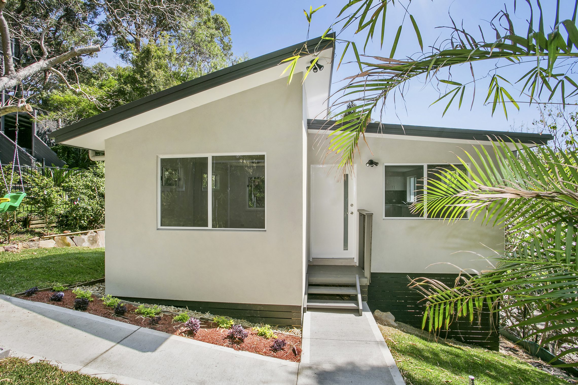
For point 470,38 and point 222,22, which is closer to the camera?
point 470,38

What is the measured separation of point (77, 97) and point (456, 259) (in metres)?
17.5

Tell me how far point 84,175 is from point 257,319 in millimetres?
9029

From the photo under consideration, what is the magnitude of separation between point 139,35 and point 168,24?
1825mm

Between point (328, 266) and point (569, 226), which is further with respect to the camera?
point (328, 266)

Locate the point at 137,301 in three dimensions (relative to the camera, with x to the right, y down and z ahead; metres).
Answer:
(-2.65, 1.91, 4.97)

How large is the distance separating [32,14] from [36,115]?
17.1 ft

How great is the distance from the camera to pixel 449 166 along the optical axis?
20.0 feet

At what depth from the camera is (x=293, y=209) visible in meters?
4.57

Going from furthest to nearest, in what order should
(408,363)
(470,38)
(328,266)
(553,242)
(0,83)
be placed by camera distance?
1. (0,83)
2. (328,266)
3. (408,363)
4. (553,242)
5. (470,38)

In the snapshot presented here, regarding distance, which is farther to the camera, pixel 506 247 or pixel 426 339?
pixel 506 247

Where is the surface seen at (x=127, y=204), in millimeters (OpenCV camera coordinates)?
(-2860, 213, 5020)

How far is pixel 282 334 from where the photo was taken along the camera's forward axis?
4316 millimetres

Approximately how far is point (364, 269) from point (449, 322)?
116 inches

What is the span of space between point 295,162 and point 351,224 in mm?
2628

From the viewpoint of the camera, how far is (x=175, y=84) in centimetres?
1411

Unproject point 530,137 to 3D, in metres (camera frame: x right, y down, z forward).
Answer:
(4.39, -1.01, 5.17)

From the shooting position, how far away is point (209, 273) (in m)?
4.77

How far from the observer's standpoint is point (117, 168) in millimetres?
5055

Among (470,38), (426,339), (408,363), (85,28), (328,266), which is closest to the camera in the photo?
(470,38)

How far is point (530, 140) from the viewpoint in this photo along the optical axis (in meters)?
5.22

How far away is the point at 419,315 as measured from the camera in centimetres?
601

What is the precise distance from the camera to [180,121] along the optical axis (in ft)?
16.1
